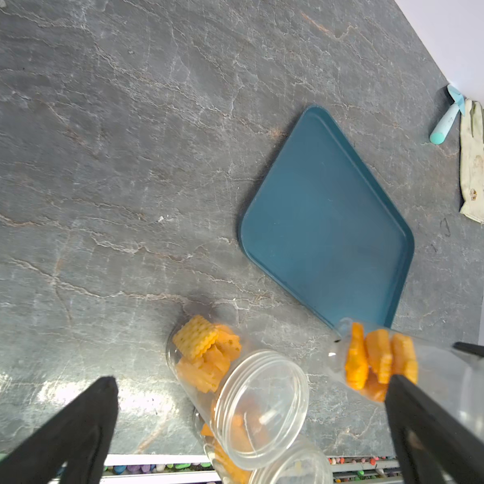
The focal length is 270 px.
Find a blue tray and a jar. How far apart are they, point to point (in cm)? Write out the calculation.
Blue tray: at (326, 236), depth ≈ 36.5 cm
Jar: at (245, 387), depth ≈ 15.8 cm
Difference in the image plane ≈ 13.8 cm
Depth difference = 36.5 − 15.8 = 20.7 cm
Straight-line distance = √(difference in the image plane² + depth difference²) = √(13.8² + 20.7²) = 24.9 cm
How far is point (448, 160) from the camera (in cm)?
56.9
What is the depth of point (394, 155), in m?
0.46
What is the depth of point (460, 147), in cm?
60.1
